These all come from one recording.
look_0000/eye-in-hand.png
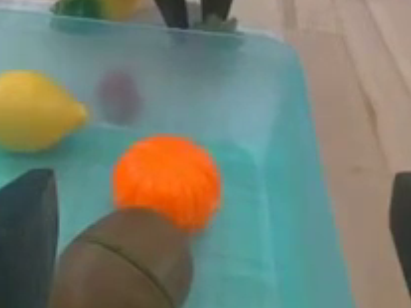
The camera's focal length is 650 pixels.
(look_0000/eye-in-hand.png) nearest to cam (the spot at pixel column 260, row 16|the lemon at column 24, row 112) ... the lemon at column 24, row 112
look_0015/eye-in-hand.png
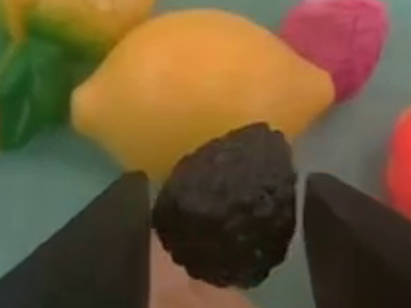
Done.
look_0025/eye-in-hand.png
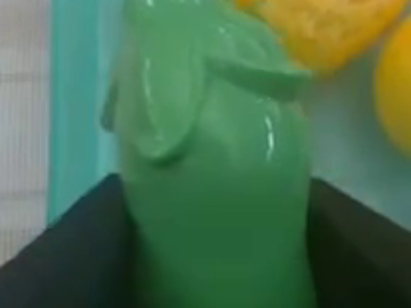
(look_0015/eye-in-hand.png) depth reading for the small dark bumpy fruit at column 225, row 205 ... 10.5cm
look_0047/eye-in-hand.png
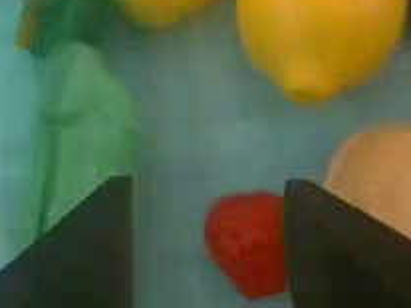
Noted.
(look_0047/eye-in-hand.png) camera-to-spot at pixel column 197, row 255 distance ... 18.1cm
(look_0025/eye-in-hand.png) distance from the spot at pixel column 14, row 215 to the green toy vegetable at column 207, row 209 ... 11.8cm
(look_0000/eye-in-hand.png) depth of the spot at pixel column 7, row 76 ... 32.7cm
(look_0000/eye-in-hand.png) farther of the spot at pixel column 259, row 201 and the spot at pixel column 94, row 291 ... the spot at pixel column 259, row 201
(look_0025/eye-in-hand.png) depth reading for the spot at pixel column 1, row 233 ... 18.6cm
